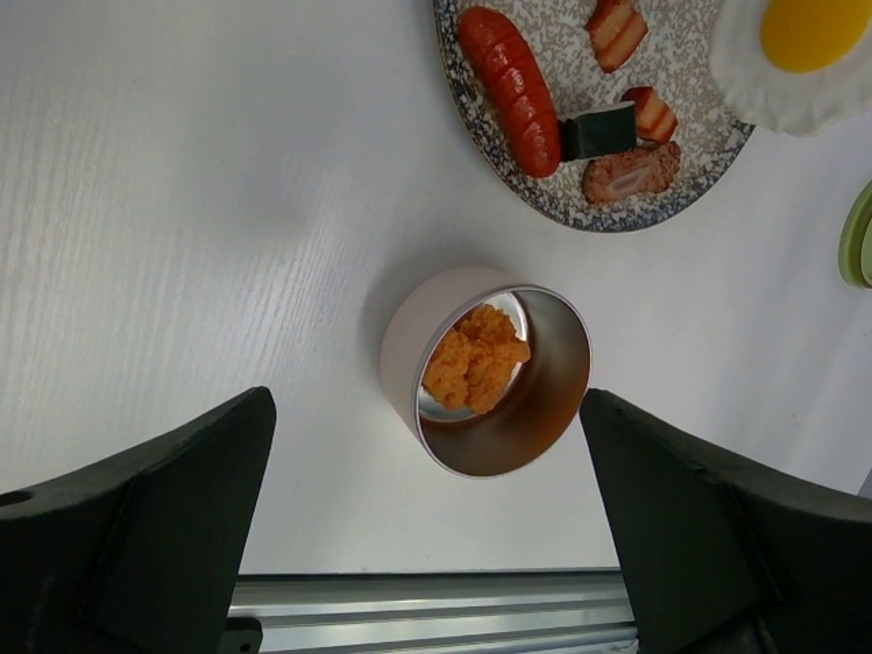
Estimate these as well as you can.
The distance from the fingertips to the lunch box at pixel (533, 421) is 202 mm.
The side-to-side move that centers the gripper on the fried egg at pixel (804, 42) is 149 mm to the right.
